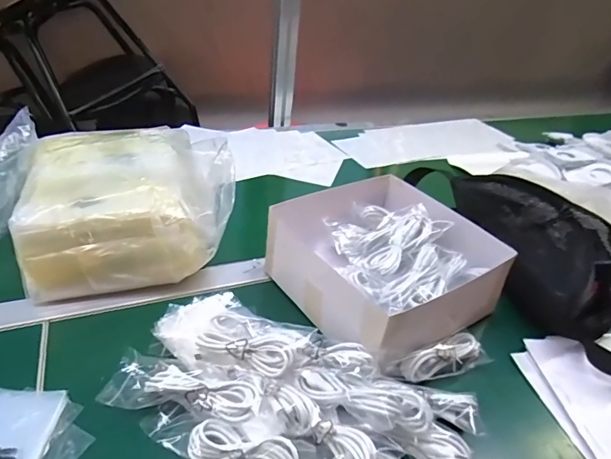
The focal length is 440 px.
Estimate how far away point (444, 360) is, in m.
0.432
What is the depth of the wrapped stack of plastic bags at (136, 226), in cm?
55.4
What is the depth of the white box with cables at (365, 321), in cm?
52.3
